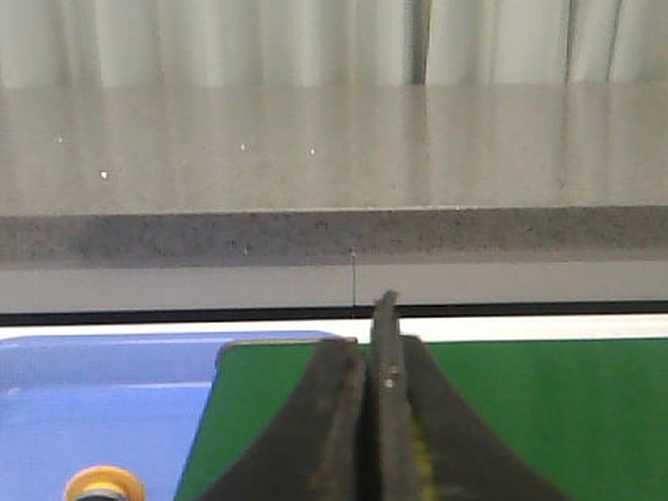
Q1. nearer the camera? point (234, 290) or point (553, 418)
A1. Point (553, 418)

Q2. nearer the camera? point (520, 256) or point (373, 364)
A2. Point (373, 364)

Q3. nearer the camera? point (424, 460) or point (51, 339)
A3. Point (424, 460)

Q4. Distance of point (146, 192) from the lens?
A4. 66.0 cm

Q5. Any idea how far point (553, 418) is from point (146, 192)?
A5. 40.7 cm

